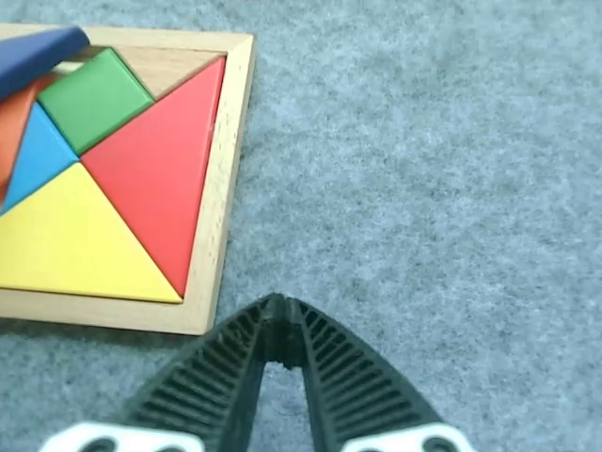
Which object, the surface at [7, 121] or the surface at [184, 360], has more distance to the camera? The surface at [7, 121].
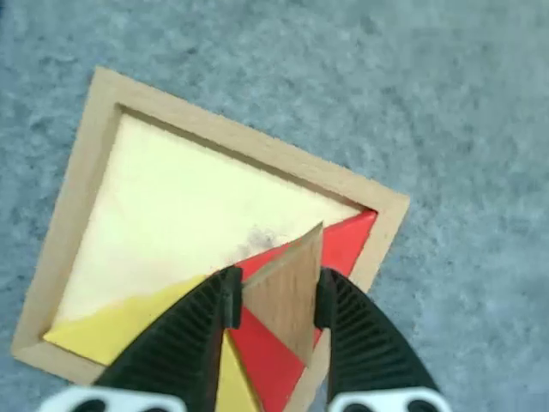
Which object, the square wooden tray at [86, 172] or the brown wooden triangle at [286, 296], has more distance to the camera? The square wooden tray.
